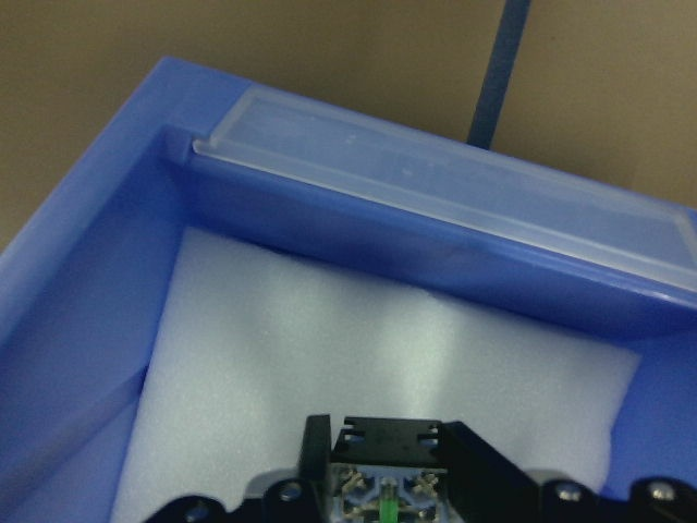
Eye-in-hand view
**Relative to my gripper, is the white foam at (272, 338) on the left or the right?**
Left for the white foam at (272, 338).

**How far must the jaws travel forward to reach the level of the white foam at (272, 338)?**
Roughly 0.9 inches.

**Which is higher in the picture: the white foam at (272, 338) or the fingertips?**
The white foam at (272, 338) is higher in the picture.

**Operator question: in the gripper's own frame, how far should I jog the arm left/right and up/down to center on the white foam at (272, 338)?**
Move 1.6 inches to the left and 1.1 inches up.

